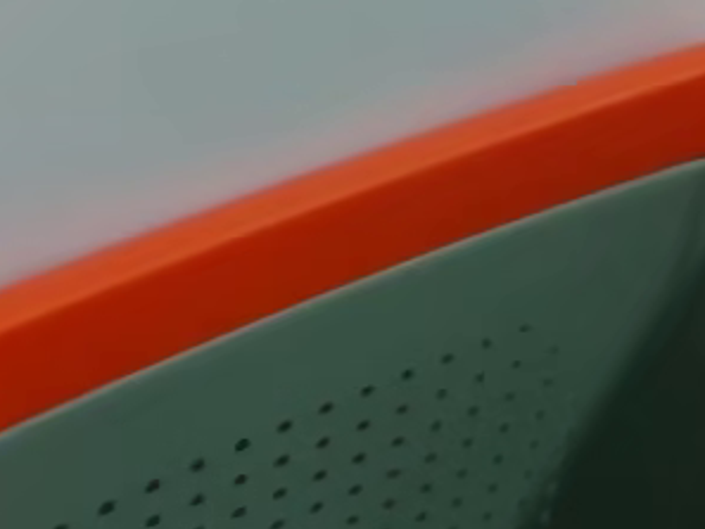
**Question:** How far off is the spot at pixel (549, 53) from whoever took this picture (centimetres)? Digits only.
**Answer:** 28.5

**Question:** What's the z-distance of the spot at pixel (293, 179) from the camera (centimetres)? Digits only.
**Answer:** 26.1

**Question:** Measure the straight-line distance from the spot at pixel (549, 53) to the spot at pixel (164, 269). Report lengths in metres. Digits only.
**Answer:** 0.092

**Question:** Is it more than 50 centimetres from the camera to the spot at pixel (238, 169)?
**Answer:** No

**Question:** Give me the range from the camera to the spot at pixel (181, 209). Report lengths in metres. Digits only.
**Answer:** 0.249

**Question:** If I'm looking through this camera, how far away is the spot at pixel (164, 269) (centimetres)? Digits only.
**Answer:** 24.0

